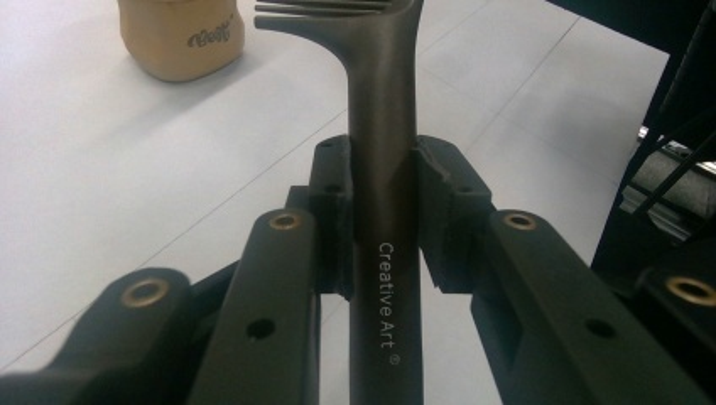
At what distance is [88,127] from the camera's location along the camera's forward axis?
236 mm

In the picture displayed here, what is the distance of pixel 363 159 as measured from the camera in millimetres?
95

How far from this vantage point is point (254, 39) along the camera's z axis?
1.031 ft

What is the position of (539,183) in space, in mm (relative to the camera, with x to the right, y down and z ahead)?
(135, -15, 272)

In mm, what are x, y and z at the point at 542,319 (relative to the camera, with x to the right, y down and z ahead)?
(28, 18, 55)

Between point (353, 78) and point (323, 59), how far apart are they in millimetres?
239

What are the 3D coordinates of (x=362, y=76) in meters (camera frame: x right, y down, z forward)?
(0.001, -0.032, 0.093)

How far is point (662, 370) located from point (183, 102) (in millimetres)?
286

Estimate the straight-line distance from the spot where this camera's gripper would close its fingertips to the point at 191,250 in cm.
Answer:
13.8

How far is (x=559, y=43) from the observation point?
0.396 m

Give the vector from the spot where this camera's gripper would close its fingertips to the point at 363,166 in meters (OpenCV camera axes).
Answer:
(-0.003, -0.005, -0.012)

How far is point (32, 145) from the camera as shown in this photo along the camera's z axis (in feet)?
0.728

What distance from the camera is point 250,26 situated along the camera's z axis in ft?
1.065

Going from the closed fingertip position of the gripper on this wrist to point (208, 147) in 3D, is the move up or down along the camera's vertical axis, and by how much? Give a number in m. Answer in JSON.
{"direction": "up", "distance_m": 0.032}

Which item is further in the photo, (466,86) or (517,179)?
(466,86)

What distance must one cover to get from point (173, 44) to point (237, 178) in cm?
10.1

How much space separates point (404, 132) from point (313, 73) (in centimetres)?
23.2

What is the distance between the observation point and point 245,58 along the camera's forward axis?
299 mm

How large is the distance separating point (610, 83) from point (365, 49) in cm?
37.7

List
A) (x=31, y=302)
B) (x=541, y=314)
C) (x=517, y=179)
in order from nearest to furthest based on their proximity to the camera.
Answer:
(x=541, y=314), (x=31, y=302), (x=517, y=179)

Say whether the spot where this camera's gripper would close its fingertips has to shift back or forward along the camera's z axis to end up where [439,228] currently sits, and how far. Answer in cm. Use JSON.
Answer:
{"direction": "back", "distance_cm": 2.2}

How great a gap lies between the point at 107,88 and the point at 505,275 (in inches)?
11.58

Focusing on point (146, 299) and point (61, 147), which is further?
point (61, 147)

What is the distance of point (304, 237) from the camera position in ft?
0.241

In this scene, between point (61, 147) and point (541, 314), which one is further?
point (61, 147)

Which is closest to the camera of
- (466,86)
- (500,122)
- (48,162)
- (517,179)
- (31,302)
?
(31,302)

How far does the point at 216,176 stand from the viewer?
231mm
